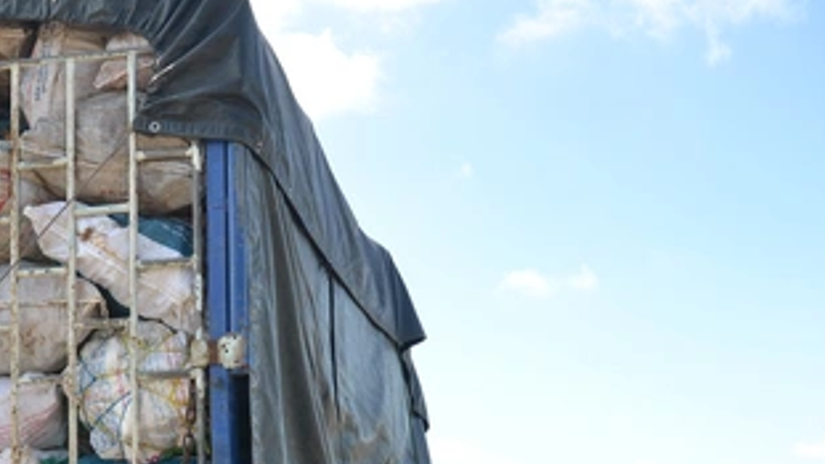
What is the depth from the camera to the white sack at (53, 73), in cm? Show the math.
Edge pixels: (61, 24), (35, 126)
Real span parallel to the image plane ≈ 30.9 cm
Span in pixels = sqrt((61 - 35)^2 + (126 - 24)^2) = 105 px
Focal length ≈ 1310 px
Distance from the camera = focal length * real span / span in pixels = 1310 * 30.9 / 105 = 385.5 cm
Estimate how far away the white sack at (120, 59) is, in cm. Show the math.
Edge pixels: (96, 72), (154, 72)
Real span parallel to the image plane ≈ 16.7 cm
Span in pixels = 154 - 96 = 58 px
Distance from the camera = focal length * real span / span in pixels = 1310 * 16.7 / 58 = 377.2 cm
